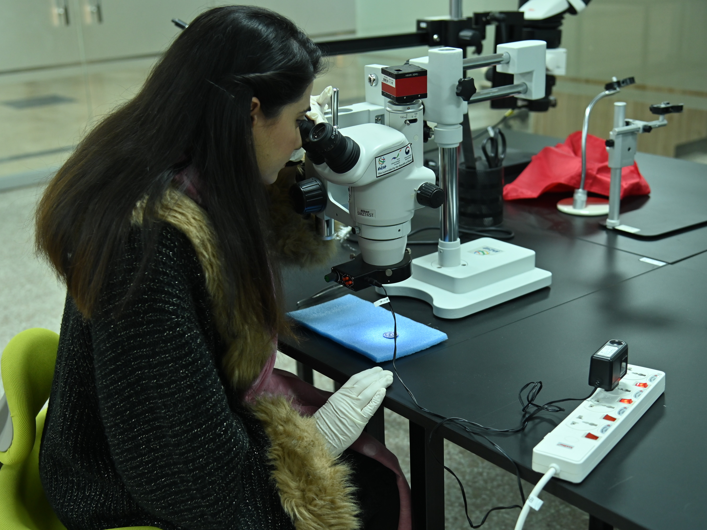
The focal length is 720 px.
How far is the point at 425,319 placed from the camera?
53.5 inches

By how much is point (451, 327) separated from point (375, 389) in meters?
0.27

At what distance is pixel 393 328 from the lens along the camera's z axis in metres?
1.30

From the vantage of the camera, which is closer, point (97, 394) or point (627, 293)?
point (97, 394)

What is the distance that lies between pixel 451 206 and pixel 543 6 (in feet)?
3.46

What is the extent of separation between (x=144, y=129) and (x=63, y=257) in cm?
22

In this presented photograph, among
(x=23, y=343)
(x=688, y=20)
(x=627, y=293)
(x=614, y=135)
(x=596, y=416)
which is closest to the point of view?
(x=596, y=416)

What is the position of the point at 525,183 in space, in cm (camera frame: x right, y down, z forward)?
(48, -23, 205)

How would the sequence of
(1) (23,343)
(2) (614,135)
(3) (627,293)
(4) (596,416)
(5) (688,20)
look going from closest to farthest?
(4) (596,416) < (1) (23,343) < (3) (627,293) < (2) (614,135) < (5) (688,20)

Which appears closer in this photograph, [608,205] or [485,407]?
[485,407]

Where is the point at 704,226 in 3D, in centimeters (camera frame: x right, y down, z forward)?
(85, -9, 177)

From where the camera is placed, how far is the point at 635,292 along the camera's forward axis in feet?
4.71

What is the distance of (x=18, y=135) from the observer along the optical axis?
4.64m

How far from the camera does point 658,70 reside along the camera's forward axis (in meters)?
4.21

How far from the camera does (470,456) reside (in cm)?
205

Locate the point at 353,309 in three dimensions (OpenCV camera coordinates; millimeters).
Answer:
(1, 85, 1383)

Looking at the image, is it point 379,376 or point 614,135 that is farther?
point 614,135

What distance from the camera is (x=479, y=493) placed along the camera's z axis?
190 centimetres

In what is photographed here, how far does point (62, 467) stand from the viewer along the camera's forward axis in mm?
1112

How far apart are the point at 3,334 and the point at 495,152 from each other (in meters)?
1.98

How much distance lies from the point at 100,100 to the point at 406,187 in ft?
13.5

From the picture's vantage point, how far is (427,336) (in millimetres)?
1262

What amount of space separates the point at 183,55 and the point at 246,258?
0.30m
